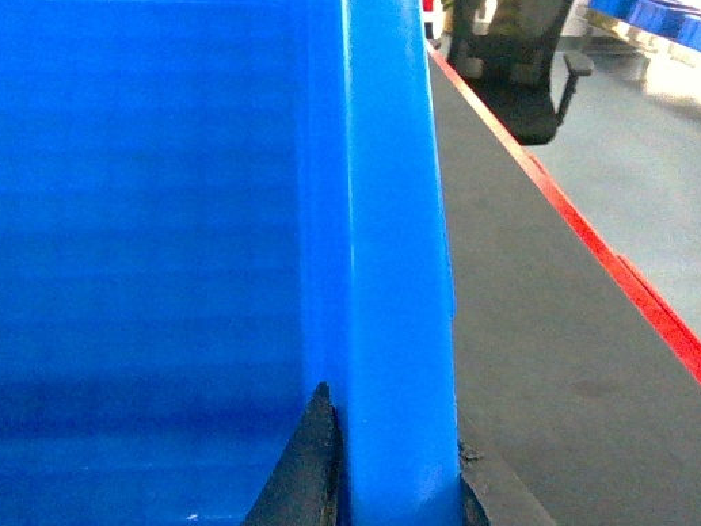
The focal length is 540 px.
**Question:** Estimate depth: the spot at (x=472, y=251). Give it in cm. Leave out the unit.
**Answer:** 62.3

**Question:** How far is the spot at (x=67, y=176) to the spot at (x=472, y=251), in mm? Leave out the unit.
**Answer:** 462

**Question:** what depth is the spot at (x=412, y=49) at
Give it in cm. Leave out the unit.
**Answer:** 9.5

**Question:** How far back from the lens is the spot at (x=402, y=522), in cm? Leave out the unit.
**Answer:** 7.2

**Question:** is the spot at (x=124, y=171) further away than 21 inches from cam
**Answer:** No

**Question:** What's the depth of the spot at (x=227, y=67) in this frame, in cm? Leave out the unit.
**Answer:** 27.2

